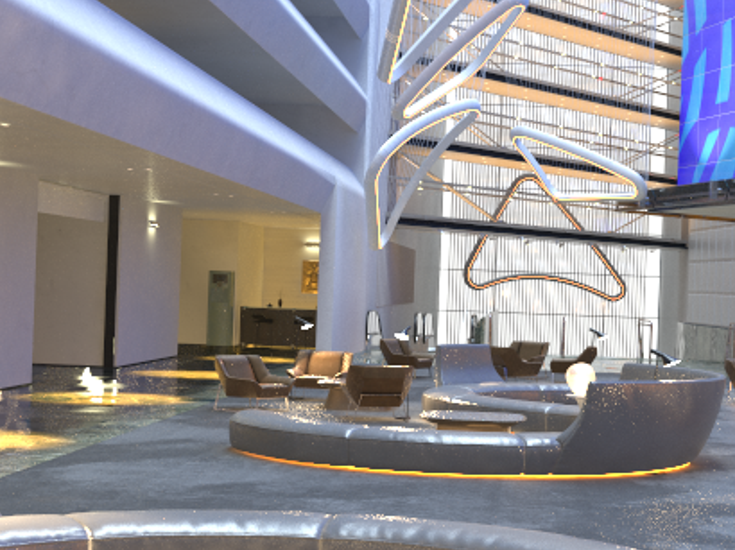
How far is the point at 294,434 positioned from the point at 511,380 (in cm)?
1622

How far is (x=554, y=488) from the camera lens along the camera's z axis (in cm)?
1483

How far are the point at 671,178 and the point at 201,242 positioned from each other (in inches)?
987

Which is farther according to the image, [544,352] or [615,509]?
[544,352]

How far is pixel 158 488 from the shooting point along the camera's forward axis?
14032 mm

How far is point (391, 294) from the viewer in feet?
171

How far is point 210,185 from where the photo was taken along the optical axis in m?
27.8

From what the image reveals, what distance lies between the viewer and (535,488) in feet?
48.5

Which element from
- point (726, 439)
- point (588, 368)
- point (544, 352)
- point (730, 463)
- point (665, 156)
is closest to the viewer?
point (730, 463)

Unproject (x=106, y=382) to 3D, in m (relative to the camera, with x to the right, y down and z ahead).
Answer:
(-4.46, 1.85, 27.56)

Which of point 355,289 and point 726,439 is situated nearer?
point 726,439

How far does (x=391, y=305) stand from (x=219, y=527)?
4302 cm

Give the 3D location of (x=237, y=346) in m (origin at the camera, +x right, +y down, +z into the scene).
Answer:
(-3.53, 1.96, 43.69)

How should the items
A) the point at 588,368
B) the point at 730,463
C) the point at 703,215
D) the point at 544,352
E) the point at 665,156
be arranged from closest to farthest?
the point at 730,463
the point at 588,368
the point at 544,352
the point at 703,215
the point at 665,156

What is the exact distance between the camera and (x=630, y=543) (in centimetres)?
1168

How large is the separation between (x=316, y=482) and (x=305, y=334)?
2825 cm

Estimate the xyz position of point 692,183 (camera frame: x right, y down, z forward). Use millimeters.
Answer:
(8368, -2352, 40452)

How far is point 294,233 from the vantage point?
160 ft

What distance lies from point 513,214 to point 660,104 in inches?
437

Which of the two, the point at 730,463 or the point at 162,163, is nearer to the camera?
the point at 730,463

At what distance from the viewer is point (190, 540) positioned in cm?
945

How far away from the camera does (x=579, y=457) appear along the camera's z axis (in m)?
15.5

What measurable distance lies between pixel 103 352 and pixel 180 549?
2295 cm
